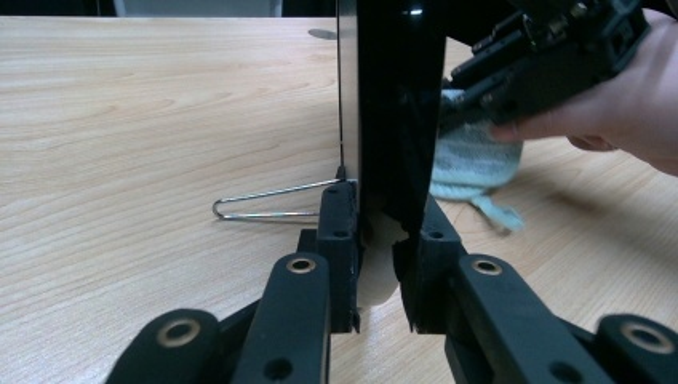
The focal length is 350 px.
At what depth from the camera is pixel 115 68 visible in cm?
31.7

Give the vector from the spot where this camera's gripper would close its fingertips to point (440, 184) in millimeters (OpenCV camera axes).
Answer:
(61, -12, 128)

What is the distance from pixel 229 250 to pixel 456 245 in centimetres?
13.3

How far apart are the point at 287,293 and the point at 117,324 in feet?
0.39

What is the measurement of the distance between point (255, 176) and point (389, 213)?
0.17m

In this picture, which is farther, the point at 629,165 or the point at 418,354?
the point at 629,165

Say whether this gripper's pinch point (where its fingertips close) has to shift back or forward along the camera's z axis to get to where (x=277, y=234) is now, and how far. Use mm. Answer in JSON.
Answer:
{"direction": "forward", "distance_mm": 81}

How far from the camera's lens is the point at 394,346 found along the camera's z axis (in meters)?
0.15

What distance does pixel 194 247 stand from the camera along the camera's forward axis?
0.18 m

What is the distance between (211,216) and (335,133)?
131 mm

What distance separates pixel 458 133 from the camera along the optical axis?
0.23m

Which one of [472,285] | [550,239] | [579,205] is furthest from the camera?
[579,205]

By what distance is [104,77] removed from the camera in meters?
0.30

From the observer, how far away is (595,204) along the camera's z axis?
10.62 inches

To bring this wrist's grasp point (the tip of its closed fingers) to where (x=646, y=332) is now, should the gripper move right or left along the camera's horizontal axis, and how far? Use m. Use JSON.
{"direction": "right", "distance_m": 0.040}

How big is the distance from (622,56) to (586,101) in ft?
0.08

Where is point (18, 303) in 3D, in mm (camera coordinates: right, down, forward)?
(-131, 46, 141)

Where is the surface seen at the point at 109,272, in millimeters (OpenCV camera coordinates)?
(-105, 37, 158)

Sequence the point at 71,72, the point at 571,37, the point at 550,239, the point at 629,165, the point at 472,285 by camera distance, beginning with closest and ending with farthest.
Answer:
1. the point at 472,285
2. the point at 571,37
3. the point at 550,239
4. the point at 71,72
5. the point at 629,165

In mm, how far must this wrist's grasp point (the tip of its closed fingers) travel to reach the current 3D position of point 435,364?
82

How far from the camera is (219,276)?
0.17m

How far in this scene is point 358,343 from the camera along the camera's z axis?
0.15 meters

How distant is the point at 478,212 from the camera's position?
23.5 cm

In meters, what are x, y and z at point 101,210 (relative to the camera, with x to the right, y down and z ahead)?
(-0.127, 0.010, 0.185)

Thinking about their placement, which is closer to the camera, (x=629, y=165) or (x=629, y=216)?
(x=629, y=216)

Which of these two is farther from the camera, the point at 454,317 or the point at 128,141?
the point at 128,141

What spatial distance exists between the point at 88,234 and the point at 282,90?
0.22 m
